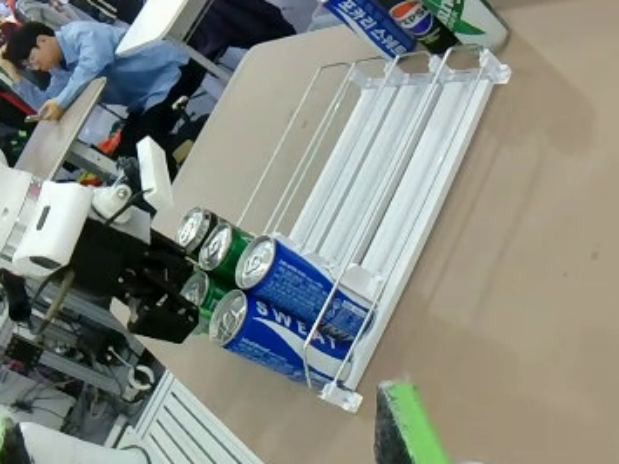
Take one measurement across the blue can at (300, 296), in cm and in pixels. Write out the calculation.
True size ~ 4.6 cm
Edge pixels: (292, 313), (317, 267)
Size in the image = sqrt((317 - 292)**2 + (313 - 267)**2) = 52 px
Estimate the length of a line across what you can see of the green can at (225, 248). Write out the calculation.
True size ~ 5.3 cm
Edge pixels: (212, 276), (236, 228)
Size in the image = sqrt((236 - 212)**2 + (276 - 228)**2) = 54 px
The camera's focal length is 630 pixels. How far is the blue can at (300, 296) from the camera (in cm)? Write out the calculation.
Depth = focal length * true size / size in the image = 630 * 4.6 / 52 = 55.7 cm
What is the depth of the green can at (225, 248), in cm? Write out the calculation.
Depth = focal length * true size / size in the image = 630 * 5.3 / 54 = 61.8 cm
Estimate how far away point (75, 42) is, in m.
2.665
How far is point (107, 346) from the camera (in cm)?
294.8
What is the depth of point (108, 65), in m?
2.700
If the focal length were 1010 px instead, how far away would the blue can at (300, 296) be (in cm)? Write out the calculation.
Depth = focal length * true size / size in the image = 1010 * 4.6 / 52 = 89.3 cm
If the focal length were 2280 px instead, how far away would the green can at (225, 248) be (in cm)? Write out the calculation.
Depth = focal length * true size / size in the image = 2280 * 5.3 / 54 = 223.8 cm
